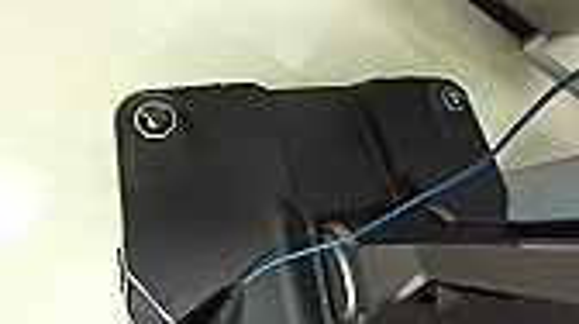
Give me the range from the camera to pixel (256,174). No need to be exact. 17 inches
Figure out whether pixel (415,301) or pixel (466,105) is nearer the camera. pixel (415,301)
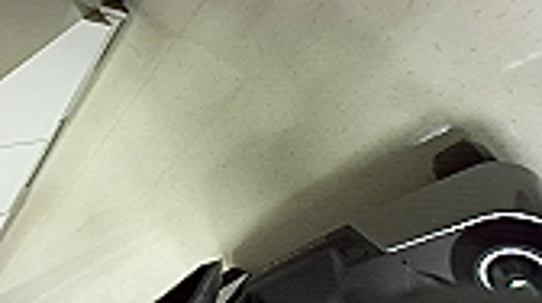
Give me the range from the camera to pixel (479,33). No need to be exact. 19 inches
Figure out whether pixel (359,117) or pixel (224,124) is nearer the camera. pixel (359,117)
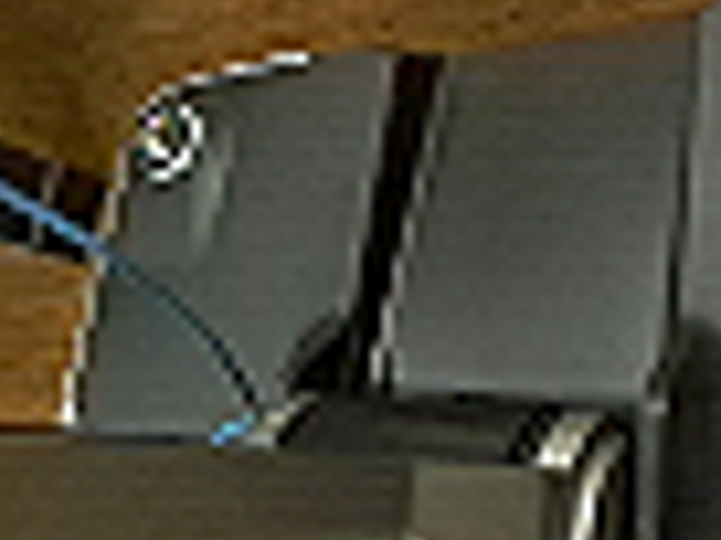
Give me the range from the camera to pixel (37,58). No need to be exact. 39 inches
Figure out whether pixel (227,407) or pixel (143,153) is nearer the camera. pixel (227,407)
